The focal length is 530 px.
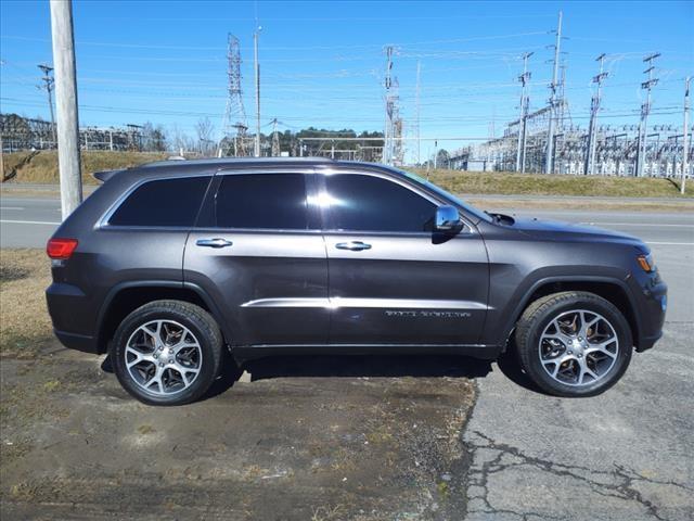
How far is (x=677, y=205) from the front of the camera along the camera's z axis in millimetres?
26297

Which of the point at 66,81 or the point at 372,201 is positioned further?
the point at 66,81

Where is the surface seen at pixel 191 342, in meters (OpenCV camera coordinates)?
(-1.17, 0.62, 4.02)

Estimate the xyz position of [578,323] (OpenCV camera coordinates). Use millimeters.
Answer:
(1760, 482, 4059)

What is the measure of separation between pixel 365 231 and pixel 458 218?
673mm

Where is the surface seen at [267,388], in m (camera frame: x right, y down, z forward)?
(-0.64, 1.03, 4.32)

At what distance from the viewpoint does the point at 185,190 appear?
161 inches

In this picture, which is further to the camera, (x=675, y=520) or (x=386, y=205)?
(x=386, y=205)

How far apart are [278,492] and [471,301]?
6.18 ft

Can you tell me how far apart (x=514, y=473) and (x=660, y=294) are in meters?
2.02

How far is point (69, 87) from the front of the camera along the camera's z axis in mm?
6098

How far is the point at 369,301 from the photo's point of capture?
3883 mm

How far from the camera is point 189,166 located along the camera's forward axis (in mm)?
4199

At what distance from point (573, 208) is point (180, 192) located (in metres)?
23.5

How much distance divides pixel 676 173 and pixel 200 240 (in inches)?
2288

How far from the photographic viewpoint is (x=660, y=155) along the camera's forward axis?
5759cm

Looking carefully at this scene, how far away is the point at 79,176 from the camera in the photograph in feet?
21.0

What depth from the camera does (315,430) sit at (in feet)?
11.9

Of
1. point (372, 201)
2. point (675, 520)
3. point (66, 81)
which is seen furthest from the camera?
point (66, 81)

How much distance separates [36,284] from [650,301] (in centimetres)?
736

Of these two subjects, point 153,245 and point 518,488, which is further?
point 153,245

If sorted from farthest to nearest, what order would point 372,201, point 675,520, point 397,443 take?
point 372,201
point 397,443
point 675,520

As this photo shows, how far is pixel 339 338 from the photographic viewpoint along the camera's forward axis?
13.0 ft
